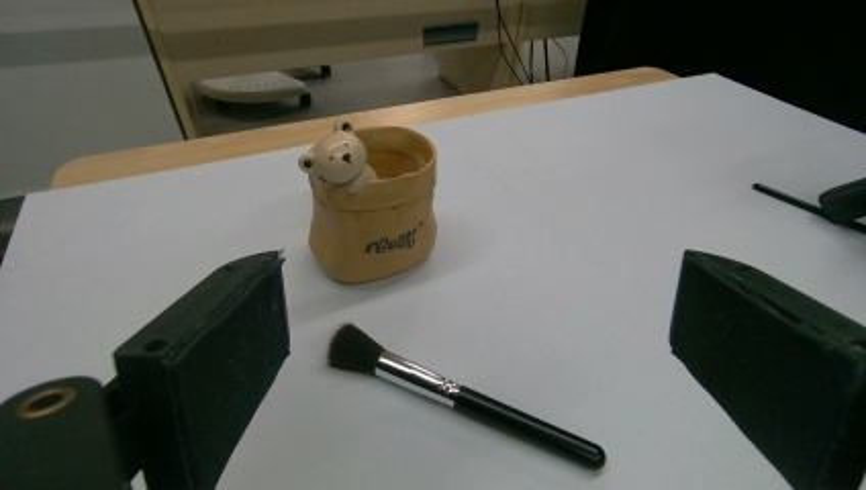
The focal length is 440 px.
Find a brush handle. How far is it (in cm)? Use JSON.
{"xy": [476, 405], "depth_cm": 21.7}
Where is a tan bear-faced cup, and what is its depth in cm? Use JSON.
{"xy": [374, 219], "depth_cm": 25.5}
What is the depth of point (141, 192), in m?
0.35
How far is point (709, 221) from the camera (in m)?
0.36
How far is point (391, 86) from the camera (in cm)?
208.7
